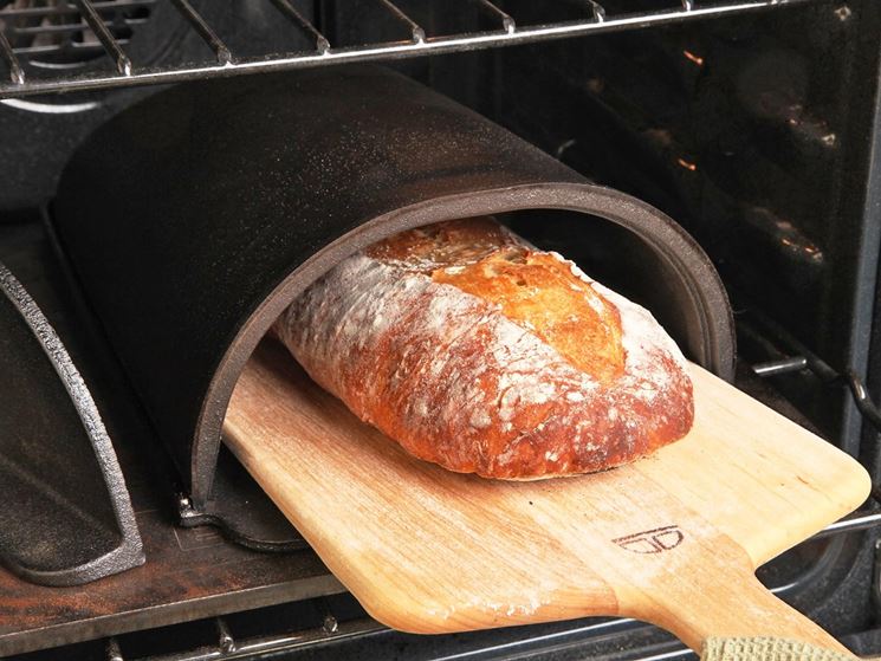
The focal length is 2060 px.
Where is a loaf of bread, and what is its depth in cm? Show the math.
Location: (491, 356)
Edge pixels: (296, 303), (690, 409)
Size in pixels = √((690 - 296)² + (409 - 303)²) = 408 px
Real size ≈ 17.2 cm
Distance = focal length · real size / size in pixels = 2060 · 17.2 / 408 = 86.8 cm
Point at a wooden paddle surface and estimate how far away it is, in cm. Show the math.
Location: (546, 527)
Edge pixels: (258, 480), (859, 504)
Size in pixels = √((859 - 258)² + (504 - 480)²) = 601 px
Real size ≈ 24.7 cm
Distance = focal length · real size / size in pixels = 2060 · 24.7 / 601 = 84.7 cm
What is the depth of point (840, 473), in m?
0.875
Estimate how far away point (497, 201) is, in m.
0.853
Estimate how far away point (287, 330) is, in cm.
95.5
